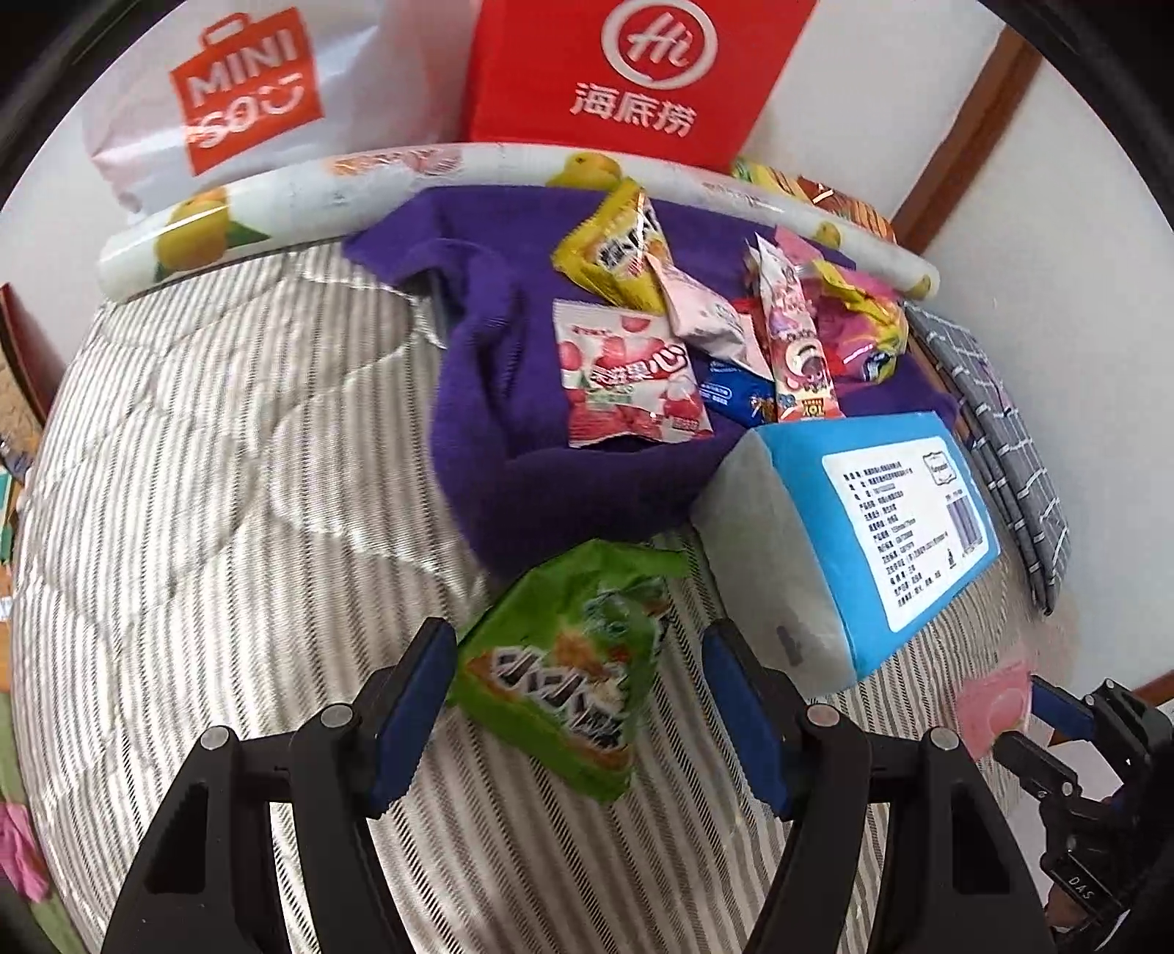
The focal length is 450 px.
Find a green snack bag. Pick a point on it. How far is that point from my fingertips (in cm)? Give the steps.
Where the fingertips would meet: pixel (578, 627), depth ≈ 13.1 cm
Green snack bag: pixel (556, 667), depth ≈ 11.7 cm
Ahead = object depth - fingertip depth = 11.7 - 13.1 = -1.4 cm
Right of the fingertips ≈ -0.6 cm
Down from the fingertips ≈ 0.8 cm
Distance = √(ahead² + right² + down²) = √((-1.4)² + (-0.6)² + 0.8²) = 1.7 cm
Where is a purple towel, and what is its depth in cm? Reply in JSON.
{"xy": [523, 494], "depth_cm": 12.9}
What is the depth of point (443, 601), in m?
0.14
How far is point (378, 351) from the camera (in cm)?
18.6
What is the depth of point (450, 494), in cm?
13.1
